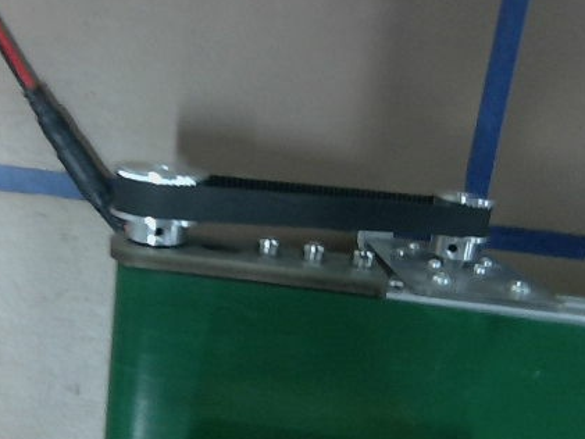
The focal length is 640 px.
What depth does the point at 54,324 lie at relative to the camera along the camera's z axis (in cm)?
25.5

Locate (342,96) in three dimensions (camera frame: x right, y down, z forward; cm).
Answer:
(1.8, -4.6, 24.6)

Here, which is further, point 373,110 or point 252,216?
point 373,110

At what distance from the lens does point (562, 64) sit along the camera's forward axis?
252mm

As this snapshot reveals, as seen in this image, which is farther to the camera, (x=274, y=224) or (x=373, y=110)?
(x=373, y=110)

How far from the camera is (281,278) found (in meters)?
0.18

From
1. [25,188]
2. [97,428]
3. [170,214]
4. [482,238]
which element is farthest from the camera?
[97,428]

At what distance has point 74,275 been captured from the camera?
251 mm

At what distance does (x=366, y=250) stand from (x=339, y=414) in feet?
0.17

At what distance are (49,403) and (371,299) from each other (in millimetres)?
155

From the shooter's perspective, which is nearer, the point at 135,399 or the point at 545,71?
the point at 135,399

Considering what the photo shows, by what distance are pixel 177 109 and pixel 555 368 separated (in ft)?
0.51

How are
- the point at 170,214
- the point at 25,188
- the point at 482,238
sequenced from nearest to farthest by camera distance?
the point at 170,214 < the point at 482,238 < the point at 25,188

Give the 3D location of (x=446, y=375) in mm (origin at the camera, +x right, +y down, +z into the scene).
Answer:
(46, 47, 197)

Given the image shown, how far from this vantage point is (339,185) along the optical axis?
0.830 ft

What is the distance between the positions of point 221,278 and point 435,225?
0.242 ft

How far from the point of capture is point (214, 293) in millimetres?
184

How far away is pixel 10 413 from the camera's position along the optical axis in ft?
0.86

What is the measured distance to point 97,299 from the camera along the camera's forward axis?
254mm

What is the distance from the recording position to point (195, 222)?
18.1 cm

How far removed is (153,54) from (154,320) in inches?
4.11

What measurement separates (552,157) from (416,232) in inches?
3.27

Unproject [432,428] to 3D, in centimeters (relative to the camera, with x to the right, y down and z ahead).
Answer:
(4.3, 6.5, 20.0)
